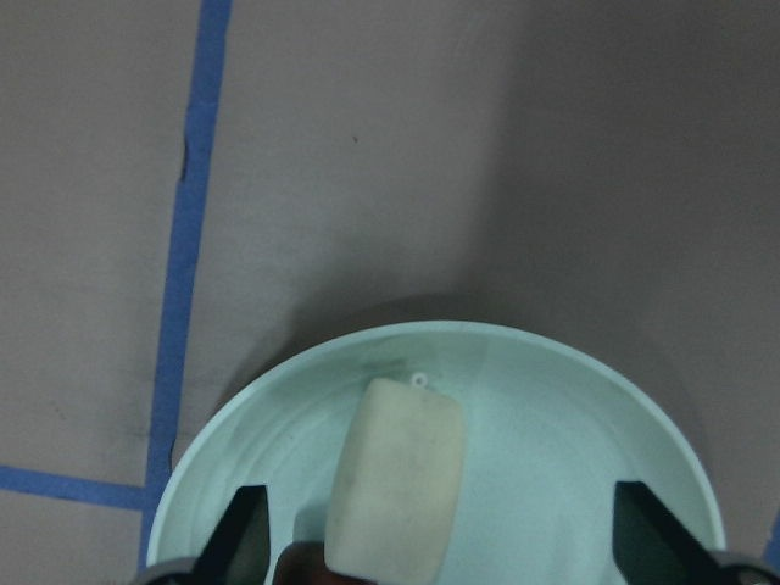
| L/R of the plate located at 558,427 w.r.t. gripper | right |
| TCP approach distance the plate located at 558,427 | 4.6 centimeters |
